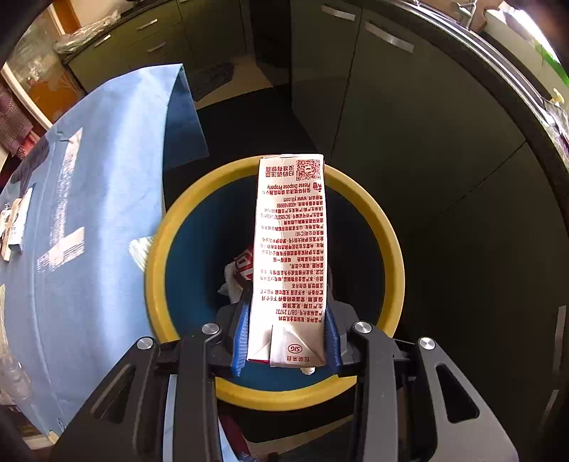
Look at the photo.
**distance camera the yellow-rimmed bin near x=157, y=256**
17.9 cm

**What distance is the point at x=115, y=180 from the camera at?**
16.2 cm

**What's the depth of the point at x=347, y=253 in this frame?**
24.4 cm

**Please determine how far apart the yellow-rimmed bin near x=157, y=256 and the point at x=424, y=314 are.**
66.4 cm

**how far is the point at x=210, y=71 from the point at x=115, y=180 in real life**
171.3 cm

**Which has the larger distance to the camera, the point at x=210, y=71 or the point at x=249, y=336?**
The point at x=210, y=71

